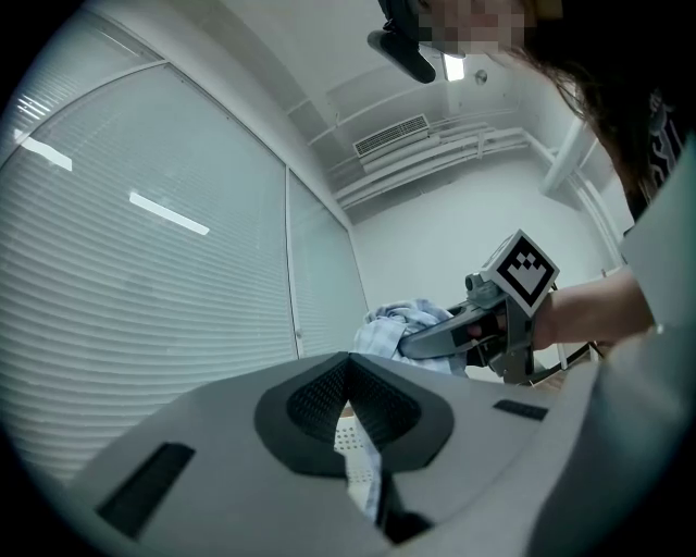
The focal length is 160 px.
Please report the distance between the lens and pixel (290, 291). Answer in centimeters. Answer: Approximately 71.2 centimeters.
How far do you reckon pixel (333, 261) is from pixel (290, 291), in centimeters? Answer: Approximately 61.2 centimeters.
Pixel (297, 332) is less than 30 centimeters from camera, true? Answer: No.
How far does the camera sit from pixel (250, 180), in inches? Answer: Approximately 26.8 inches.
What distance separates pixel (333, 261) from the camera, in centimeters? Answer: Approximately 128.1 centimeters.
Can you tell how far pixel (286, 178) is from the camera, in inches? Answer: Approximately 39.4 inches.
